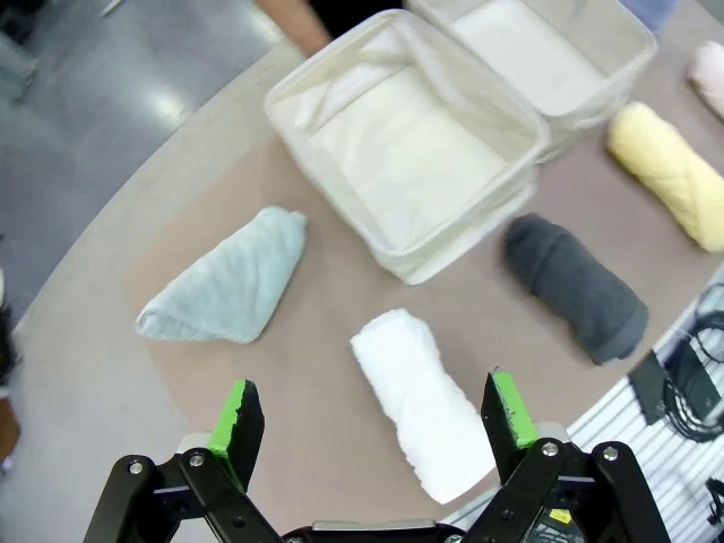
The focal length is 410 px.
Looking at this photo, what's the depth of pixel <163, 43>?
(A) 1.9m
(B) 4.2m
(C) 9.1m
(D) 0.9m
(A)

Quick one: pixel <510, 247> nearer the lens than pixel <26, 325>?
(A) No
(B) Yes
(B)

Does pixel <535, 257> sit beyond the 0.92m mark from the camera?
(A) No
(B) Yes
(A)

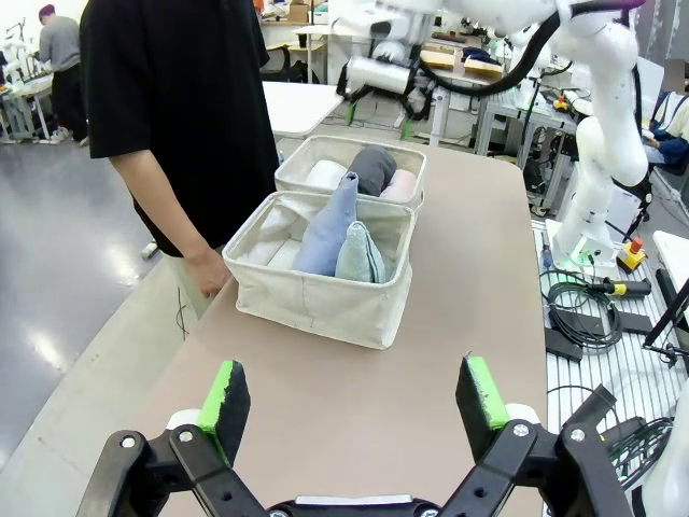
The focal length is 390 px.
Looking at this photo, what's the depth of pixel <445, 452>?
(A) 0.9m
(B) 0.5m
(B)

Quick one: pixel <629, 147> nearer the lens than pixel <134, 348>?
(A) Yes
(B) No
(A)

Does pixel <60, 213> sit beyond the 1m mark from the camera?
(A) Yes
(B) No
(A)

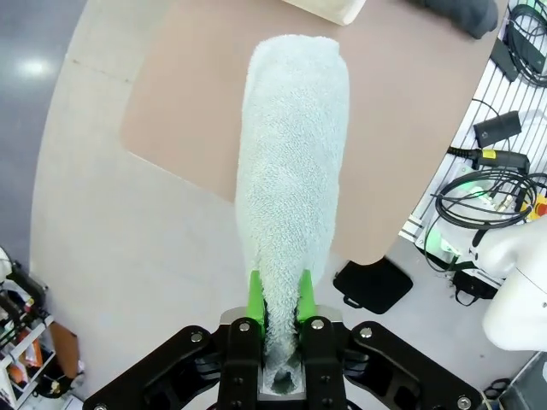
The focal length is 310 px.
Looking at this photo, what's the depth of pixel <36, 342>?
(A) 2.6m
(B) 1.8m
(B)

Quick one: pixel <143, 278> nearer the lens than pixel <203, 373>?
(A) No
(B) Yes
(A)

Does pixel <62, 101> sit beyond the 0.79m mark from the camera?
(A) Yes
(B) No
(A)

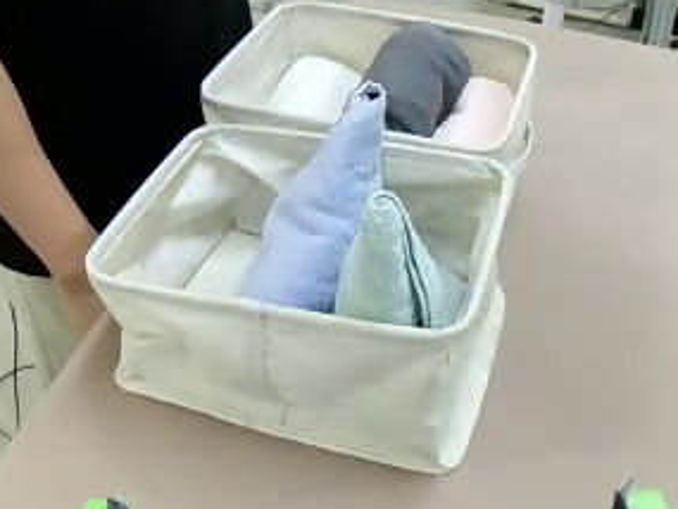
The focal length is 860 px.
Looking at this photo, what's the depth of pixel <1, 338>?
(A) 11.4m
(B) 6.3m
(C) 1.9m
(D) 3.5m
(C)

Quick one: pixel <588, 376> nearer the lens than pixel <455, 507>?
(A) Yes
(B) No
(B)

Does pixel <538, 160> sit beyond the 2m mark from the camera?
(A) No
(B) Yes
(A)

